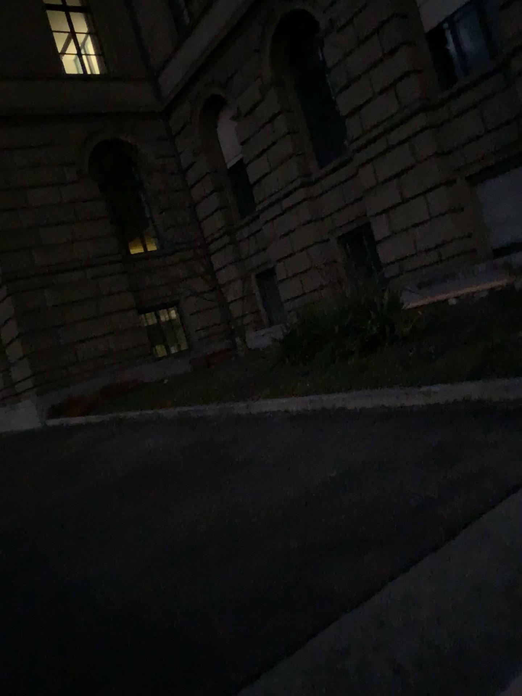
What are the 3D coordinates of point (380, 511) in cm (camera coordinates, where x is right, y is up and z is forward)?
(52, -74, 249)

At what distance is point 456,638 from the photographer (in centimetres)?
148

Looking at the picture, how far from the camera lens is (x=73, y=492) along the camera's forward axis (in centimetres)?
479

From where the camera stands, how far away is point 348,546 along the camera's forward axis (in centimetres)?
222

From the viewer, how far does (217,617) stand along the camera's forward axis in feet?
6.41

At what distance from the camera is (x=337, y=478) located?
3139mm

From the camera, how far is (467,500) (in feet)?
7.59

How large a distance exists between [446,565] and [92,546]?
207 cm

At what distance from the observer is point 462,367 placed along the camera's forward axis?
14.5ft

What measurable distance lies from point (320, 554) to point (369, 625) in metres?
0.57

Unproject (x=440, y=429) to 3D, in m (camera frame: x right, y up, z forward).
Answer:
(1.10, -0.54, 3.51)

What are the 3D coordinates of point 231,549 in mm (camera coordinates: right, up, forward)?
(-126, -926, 2555)

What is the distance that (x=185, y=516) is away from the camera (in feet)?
10.7

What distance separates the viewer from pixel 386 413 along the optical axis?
4.43 meters

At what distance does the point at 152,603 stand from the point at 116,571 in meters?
0.54
